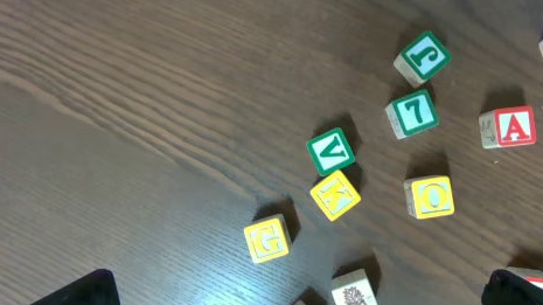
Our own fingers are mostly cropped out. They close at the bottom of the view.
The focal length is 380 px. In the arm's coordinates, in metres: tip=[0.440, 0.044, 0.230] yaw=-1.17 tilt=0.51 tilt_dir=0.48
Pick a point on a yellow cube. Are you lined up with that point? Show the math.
Yellow cube: at (336, 198)
Where the gripper would land: (306, 210)
Offset right in the picture ≈ 0.024 m
Offset up in the picture ≈ 0.013 m
Picture right, in the arm's axes = (cos(yaw), sin(yaw)) = (cos(-1.17), sin(-1.17)) = (0.390, -0.921)
Picture up, in the arm's axes = (-sin(yaw), cos(yaw)) = (0.921, 0.390)
Move = offset right × picture right + offset up × picture up = 0.024 × (0.390, -0.921) + 0.013 × (0.921, 0.390) = (0.021, -0.017) m
Target = tip + move = (0.440, 0.044) + (0.021, -0.017) = (0.461, 0.027) m
Length of the move = √(0.021² + (-0.017)²) = 0.027 m
Lined up (within 0.02 m)? 0.027 ≥ 0.02, so no
